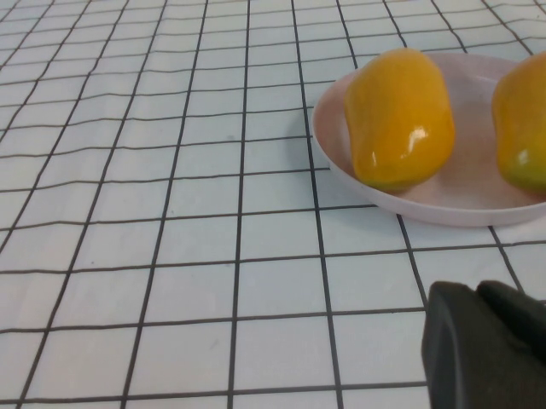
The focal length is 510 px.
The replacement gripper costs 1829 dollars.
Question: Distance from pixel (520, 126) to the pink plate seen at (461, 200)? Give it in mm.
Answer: around 52mm

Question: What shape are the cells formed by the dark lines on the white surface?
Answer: The dark lines form four-sided cells that look roughly square or rectangular.

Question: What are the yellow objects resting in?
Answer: The yellow objects are resting in a shallow pale pink dish.

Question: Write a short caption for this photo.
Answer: Yellow objects rest in a pale pink dish on a white surface with a dark grid.

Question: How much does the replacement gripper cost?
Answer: 1829 dollars

